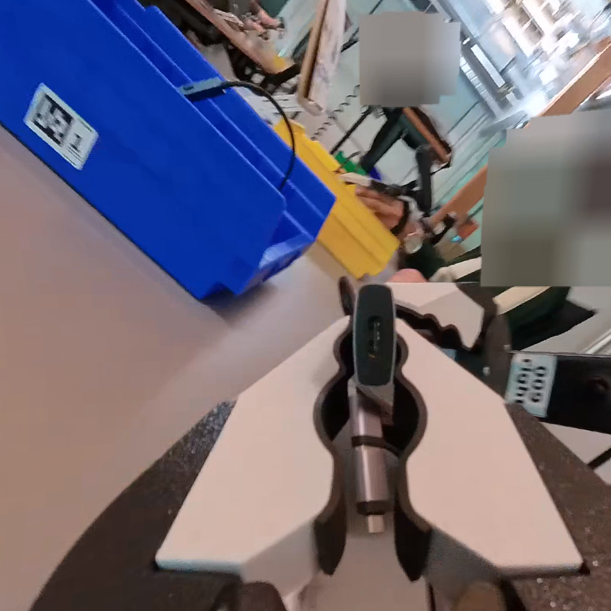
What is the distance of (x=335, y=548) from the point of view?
2.81 inches

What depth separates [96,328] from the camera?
247 mm

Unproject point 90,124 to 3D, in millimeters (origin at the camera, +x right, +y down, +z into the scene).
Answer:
(-130, -108, 318)

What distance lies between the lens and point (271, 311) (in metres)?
0.417

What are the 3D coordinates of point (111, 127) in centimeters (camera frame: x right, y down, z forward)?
(-11.6, -10.6, 31.4)

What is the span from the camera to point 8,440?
0.560ft

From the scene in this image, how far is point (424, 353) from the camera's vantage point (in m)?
0.109

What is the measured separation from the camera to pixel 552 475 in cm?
6.8

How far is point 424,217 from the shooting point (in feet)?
2.968

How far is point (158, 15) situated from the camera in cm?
48.7

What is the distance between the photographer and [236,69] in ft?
15.533

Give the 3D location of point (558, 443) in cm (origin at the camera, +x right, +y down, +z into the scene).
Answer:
(5.1, 2.8, 7.5)
